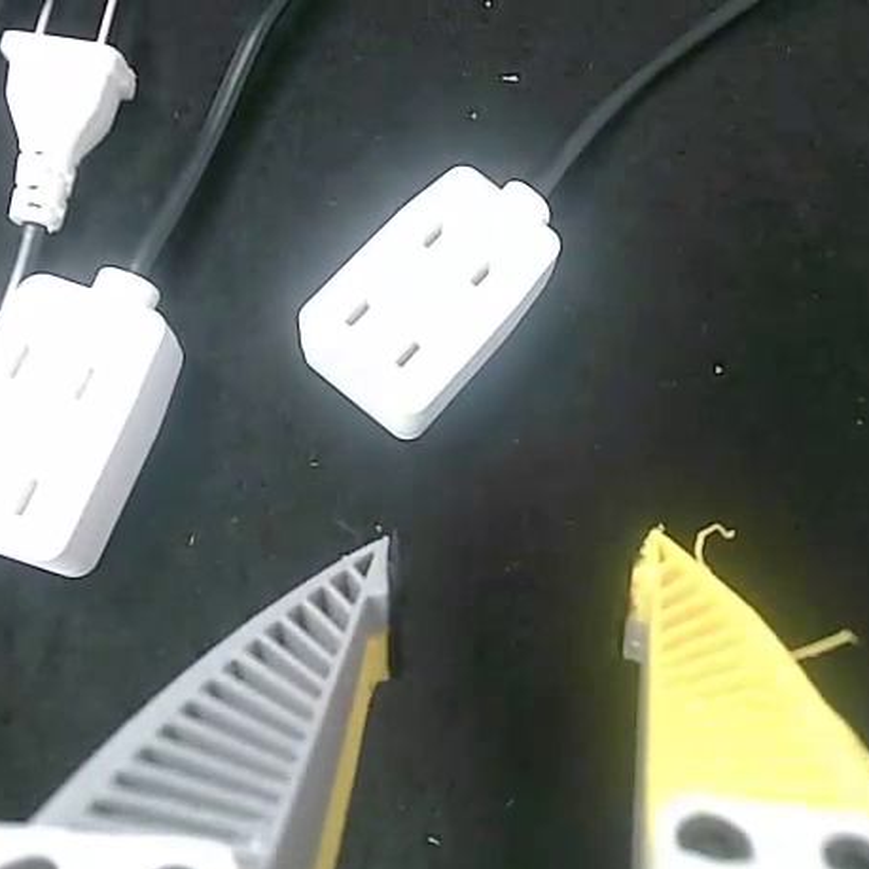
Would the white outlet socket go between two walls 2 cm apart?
no
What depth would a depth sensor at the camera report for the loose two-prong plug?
17.5 cm
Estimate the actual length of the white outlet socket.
5.6 cm
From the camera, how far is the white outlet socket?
16.0 cm
